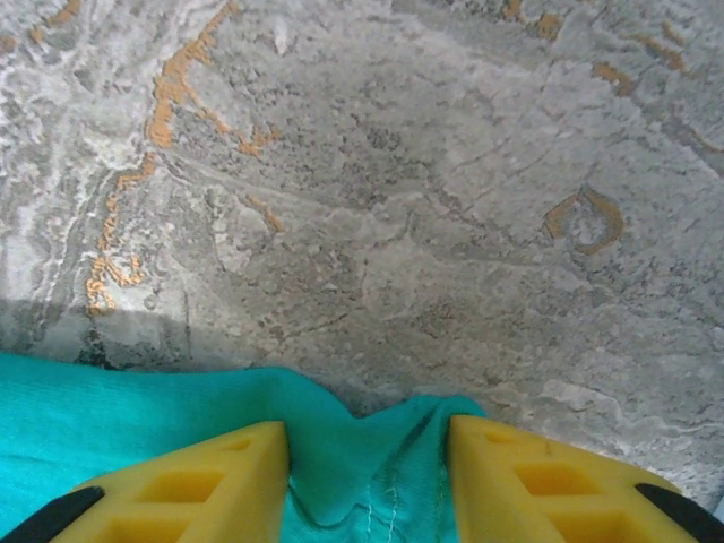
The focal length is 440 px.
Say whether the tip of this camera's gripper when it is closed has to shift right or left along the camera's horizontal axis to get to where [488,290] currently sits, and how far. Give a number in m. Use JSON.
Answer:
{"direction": "right", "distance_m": 0.023}

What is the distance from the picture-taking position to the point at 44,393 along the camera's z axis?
8.1cm

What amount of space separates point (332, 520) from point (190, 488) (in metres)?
0.034

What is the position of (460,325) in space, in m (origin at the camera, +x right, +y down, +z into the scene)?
(0.019, 0.010, 0.086)

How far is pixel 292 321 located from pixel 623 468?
2.38 inches

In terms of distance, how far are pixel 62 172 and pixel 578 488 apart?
0.329 feet

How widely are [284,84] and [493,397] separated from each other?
7.2cm

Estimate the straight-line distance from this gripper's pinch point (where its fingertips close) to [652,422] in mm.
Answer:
61

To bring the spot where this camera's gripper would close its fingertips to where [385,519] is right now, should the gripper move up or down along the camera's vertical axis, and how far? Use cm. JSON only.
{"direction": "down", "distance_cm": 1.8}

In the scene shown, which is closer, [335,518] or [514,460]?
[514,460]

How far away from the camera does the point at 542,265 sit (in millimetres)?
82

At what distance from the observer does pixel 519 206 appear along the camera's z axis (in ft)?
0.258

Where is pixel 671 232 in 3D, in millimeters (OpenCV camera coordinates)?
(57, -7, 81)

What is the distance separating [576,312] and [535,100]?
0.041m

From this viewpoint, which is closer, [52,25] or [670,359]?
[52,25]

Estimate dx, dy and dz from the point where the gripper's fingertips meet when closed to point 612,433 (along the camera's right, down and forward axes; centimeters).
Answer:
(5.3, 0.0, 0.1)

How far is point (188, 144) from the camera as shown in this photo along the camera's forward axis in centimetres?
7.4

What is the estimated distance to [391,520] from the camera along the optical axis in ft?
0.313

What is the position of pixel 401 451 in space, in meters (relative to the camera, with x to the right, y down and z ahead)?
(0.008, 0.037, 0.090)

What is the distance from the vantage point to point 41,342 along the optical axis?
0.086m

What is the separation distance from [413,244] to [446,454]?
48mm

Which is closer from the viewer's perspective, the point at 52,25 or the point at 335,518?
the point at 52,25

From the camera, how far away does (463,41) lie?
2.76 inches

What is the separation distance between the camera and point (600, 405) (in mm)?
92

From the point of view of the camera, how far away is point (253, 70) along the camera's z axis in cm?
7.1
